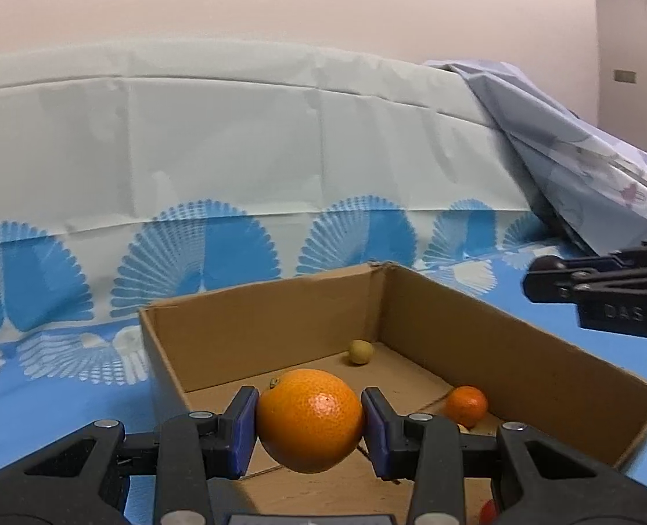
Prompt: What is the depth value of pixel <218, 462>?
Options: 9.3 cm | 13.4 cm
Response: 9.3 cm

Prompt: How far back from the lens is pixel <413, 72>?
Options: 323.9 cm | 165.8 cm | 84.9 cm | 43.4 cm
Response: 84.9 cm

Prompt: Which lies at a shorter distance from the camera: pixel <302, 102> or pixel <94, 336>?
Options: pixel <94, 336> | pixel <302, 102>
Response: pixel <94, 336>

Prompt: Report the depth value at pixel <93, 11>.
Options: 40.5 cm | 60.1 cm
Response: 60.1 cm

